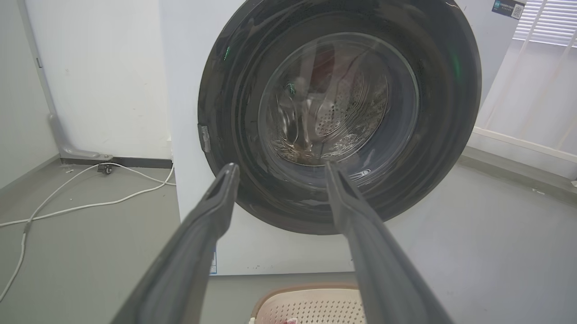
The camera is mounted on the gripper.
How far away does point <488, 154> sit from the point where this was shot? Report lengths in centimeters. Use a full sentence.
The z-distance from the camera to point <488, 154> is 142.7 cm.

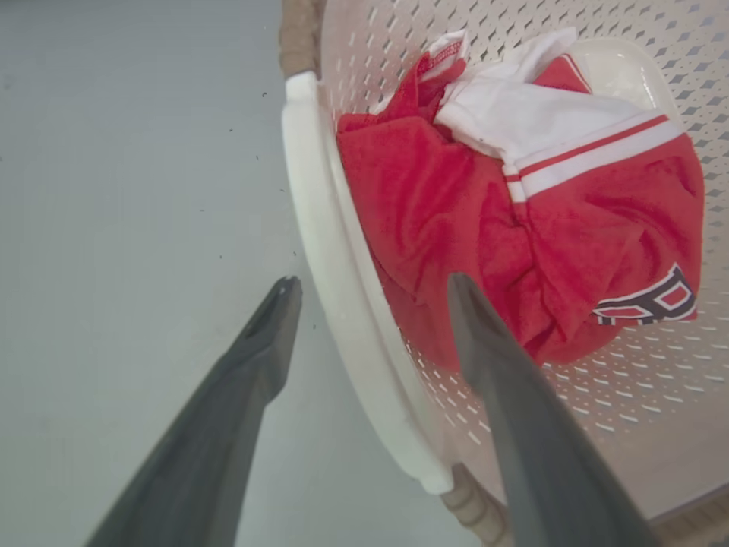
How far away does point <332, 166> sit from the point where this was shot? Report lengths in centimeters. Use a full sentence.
The z-distance from the camera to point <332, 166> is 11.2 cm.

